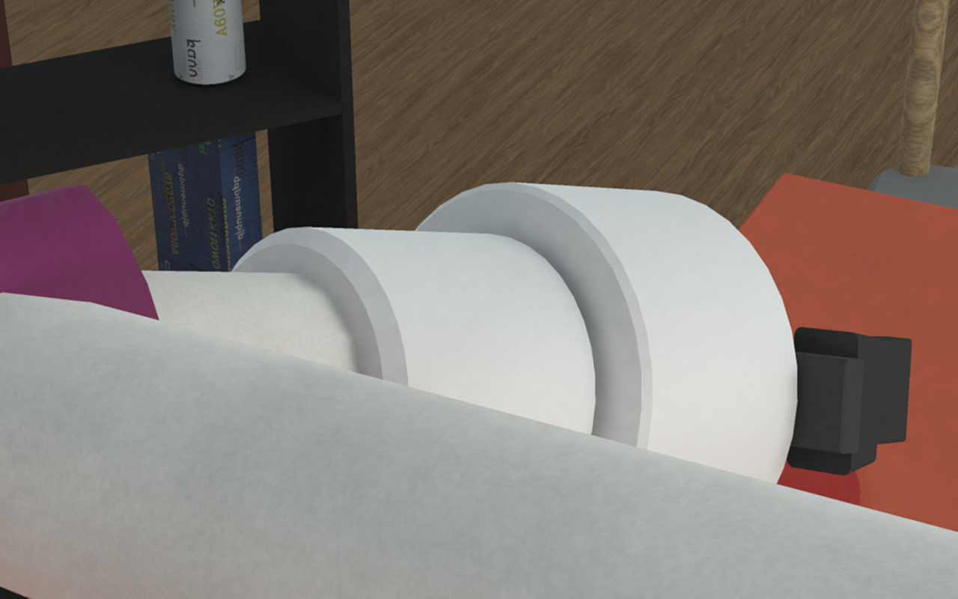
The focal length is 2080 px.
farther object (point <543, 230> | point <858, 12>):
point <858, 12>
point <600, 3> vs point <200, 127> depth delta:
180.7 cm
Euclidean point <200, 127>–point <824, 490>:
84.0 cm
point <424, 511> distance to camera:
23.9 cm
